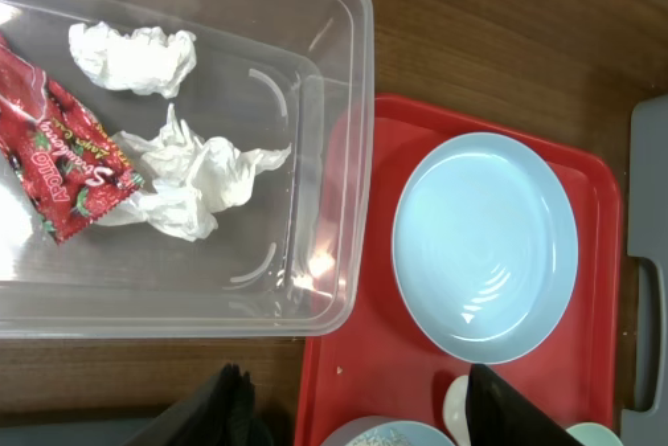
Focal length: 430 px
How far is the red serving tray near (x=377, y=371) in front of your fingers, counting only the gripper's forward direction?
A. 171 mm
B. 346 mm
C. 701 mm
A. 171 mm
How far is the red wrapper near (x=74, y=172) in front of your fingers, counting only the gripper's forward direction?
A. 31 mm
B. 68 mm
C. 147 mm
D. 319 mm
C. 147 mm
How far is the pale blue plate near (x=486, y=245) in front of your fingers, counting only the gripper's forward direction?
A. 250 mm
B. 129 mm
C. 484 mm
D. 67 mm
A. 250 mm
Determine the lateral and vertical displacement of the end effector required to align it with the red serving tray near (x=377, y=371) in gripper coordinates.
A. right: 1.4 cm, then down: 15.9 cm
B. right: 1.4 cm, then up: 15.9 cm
A. right: 1.4 cm, then down: 15.9 cm
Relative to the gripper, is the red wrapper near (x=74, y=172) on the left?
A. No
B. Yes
B. Yes
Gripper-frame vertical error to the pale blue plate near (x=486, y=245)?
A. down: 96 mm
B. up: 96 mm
A. down: 96 mm
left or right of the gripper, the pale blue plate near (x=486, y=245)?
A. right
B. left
A. right
